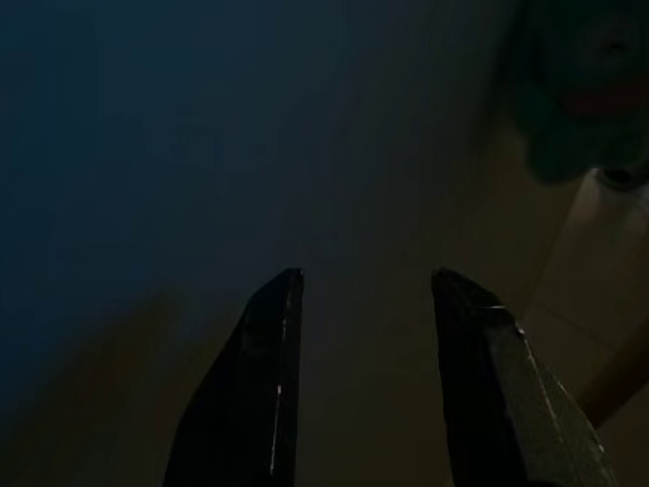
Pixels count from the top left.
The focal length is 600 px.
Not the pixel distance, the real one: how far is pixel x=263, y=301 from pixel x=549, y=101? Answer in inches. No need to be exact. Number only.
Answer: 7
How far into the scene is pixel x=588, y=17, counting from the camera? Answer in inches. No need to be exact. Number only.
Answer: 8
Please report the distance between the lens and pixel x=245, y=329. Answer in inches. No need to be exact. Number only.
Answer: 4
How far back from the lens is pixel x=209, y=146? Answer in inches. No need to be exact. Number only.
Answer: 4
